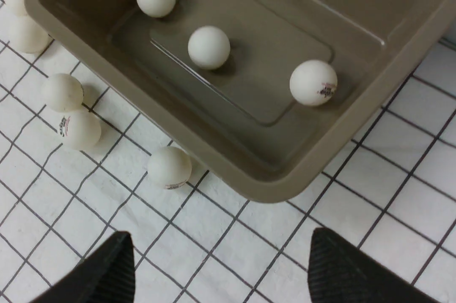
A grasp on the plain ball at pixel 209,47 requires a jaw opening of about 4.0 cm.
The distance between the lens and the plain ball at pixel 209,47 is 35.8 cm.
